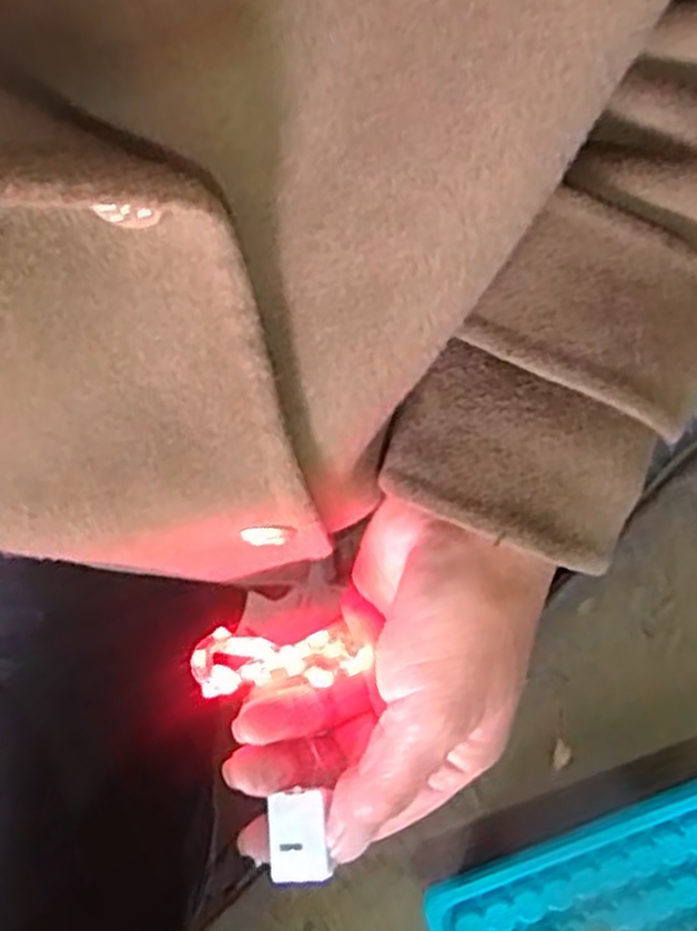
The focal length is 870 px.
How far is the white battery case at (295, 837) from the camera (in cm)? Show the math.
Edges: (299, 790), (299, 885)
Physical span: about 3.0 cm
Span in the image = 885 - 790 = 95 px
Depth = focal length * physical span / span in the image = 870 * 3.0 / 95 = 27.5 cm
